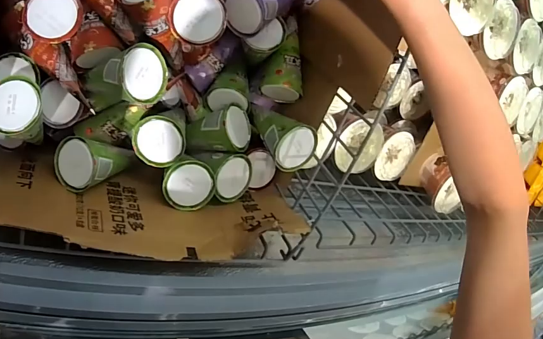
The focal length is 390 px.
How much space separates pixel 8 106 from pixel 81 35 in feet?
0.36

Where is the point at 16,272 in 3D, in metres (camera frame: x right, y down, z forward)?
(-0.234, 0.105, 0.303)

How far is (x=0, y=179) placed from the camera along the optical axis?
337mm

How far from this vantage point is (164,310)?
1.239 ft

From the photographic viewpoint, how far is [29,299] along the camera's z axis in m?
0.30

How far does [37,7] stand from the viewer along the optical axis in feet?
0.96

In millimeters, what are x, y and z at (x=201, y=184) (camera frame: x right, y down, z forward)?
(-80, 17, 437)

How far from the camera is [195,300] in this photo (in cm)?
39.7

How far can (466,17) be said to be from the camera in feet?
1.54

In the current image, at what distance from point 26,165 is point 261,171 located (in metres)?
0.30

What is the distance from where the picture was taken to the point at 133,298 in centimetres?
36.2

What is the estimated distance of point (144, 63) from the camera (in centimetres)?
35.3

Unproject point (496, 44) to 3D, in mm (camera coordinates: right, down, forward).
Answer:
(373, -181, 523)

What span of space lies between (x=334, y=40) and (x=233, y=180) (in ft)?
0.68

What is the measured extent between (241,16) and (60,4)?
0.644 ft

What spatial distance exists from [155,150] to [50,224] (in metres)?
0.15

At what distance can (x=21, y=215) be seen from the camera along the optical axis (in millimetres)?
305
